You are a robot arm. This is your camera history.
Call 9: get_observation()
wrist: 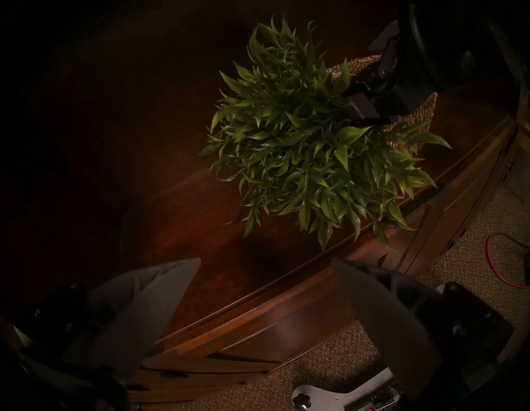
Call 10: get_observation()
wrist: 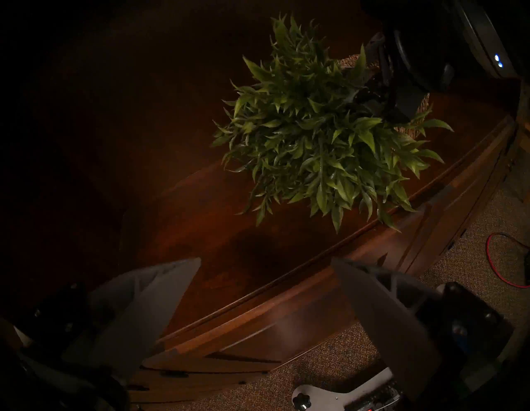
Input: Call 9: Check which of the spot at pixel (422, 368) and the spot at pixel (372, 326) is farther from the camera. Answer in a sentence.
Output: I think the spot at pixel (372, 326).
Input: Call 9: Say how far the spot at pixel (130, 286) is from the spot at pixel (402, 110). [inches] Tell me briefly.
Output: Best guess: 7.0 inches.
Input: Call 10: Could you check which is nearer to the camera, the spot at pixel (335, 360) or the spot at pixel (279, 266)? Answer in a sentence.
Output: The spot at pixel (279, 266) is closest.
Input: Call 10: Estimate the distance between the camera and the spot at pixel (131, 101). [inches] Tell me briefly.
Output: About 11.0 inches from the camera.
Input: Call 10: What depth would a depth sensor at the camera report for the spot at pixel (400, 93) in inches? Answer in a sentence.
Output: I'd say 5.7 inches.
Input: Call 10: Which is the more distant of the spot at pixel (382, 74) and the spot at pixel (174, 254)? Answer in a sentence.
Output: The spot at pixel (174, 254) sits farther back.
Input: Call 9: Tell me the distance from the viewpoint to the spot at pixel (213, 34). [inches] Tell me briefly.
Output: Somewhere near 10.6 inches.
